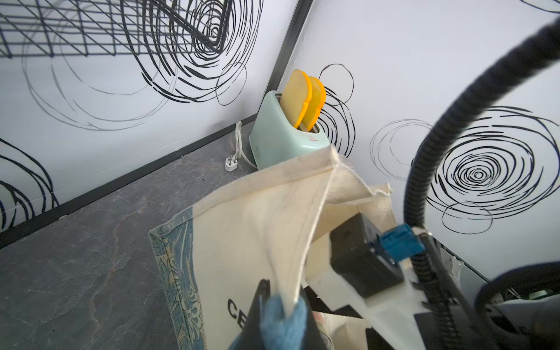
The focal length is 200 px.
Tell me the distance between the surface at (91, 203) and the surface at (358, 131).
a. 32.2 centimeters
b. 21.9 centimeters
c. 70.0 centimeters
d. 47.5 centimeters
c.
What's the distance to the surface at (91, 203) from the camera position?
a. 69.5 centimeters
b. 33.3 centimeters
c. 15.9 centimeters
b.
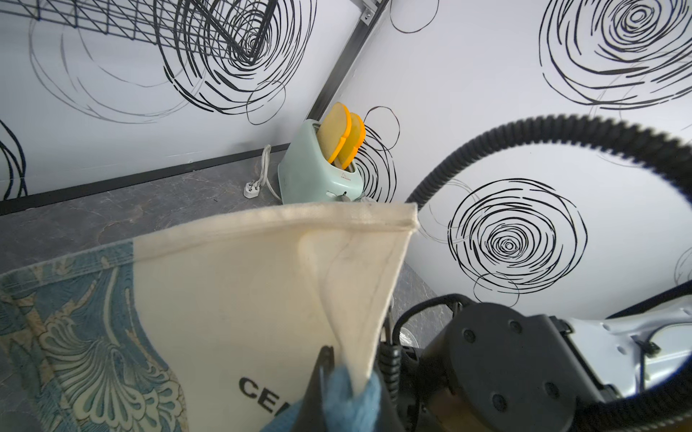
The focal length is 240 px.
Tell me the distance between the surface at (400, 385) and the surface at (358, 195).
a. 67.8 centimeters
b. 23.5 centimeters
c. 39.9 centimeters
d. 13.8 centimeters
c.
What's the distance to the surface at (433, 356) from the camera position?
a. 7.5 centimeters
b. 24.6 centimeters
c. 13.6 centimeters
c.
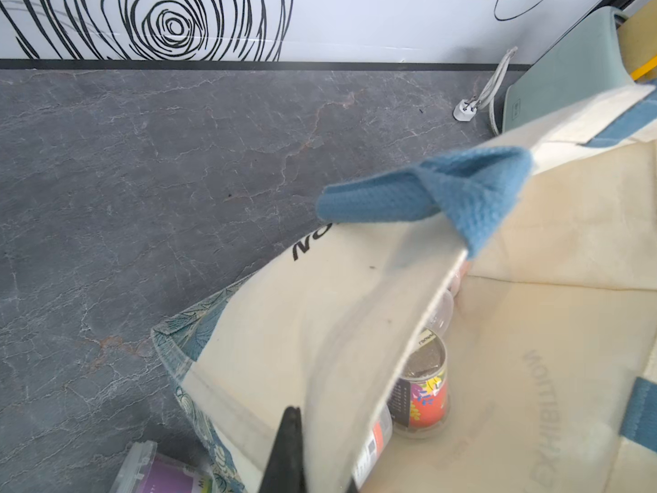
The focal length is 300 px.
Tell me the distance between the surface at (360, 68) and the surface at (312, 451).
a. 27.3 centimeters
b. 52.2 centimeters
b.
What's the distance to the surface at (52, 373) from the camera position?
a. 23.3 centimeters
b. 14.8 centimeters
a.
